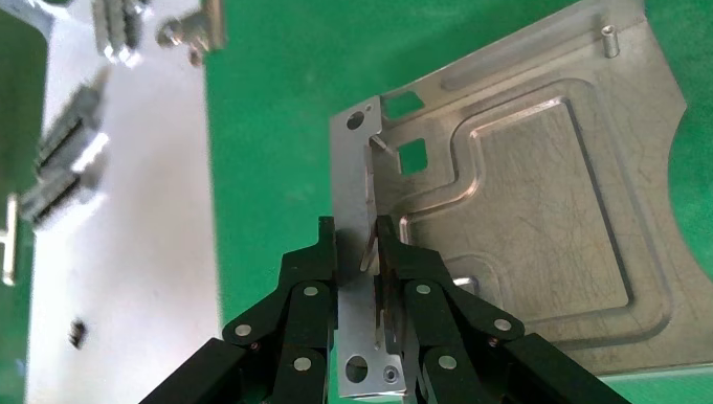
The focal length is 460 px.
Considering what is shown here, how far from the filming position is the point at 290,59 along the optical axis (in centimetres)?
28.3

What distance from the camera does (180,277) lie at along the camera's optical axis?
439mm

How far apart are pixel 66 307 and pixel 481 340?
57.6 centimetres

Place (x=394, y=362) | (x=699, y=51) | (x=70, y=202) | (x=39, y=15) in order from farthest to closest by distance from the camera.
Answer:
(x=39, y=15) → (x=70, y=202) → (x=699, y=51) → (x=394, y=362)

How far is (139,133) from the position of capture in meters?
0.524

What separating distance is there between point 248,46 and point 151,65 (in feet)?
0.998

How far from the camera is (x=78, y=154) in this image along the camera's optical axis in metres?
0.578

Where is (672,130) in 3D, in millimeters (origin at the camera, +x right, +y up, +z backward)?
(107, 24, -163)

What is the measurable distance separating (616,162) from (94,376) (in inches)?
20.91

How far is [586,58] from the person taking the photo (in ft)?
0.588

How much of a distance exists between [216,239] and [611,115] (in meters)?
0.216

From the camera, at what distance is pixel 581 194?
16.7cm

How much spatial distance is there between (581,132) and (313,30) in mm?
170

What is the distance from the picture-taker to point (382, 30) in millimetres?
254

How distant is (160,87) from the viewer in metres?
0.523

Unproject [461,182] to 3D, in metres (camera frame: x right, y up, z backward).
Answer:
(0.042, 0.008, -0.188)

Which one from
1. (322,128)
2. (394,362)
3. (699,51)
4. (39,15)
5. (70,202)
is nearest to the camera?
(394,362)

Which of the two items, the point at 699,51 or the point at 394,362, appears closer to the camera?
the point at 394,362

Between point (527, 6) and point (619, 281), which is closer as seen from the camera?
point (619, 281)

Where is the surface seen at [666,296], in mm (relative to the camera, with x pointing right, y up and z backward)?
(95, -29, -145)

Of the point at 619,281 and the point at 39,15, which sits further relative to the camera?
the point at 39,15

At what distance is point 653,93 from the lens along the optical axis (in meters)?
0.168

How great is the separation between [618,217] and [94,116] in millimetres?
622
